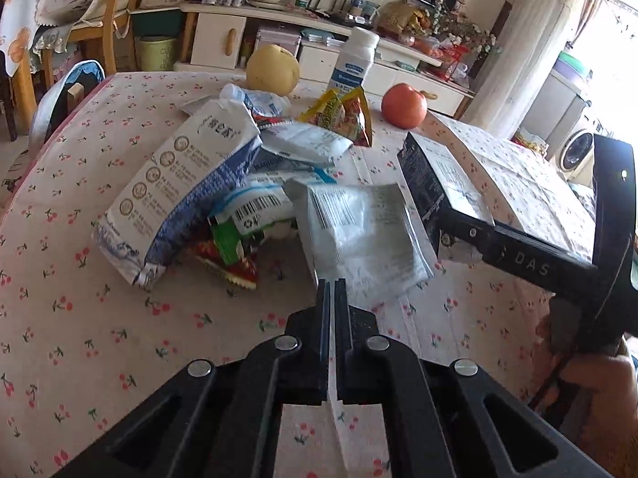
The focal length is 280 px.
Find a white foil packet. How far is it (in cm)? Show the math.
Pixel: (363, 234)
Opposite edges: (344, 185), (387, 302)
Apparent size = √((387 − 344)² + (302 − 185)²) = 125 px
True size ≈ 8.3 cm
Distance from the camera = focal length × true size / apparent size = 280 × 8.3 / 125 = 18.6 cm
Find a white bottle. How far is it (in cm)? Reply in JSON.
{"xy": [355, 60], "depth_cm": 34.7}
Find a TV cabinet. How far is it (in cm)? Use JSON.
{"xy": [317, 32], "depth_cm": 126.0}
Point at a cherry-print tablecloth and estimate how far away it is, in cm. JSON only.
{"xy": [107, 329], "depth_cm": 12.7}
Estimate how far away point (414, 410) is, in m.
0.050
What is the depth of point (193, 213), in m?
0.161
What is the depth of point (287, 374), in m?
0.067
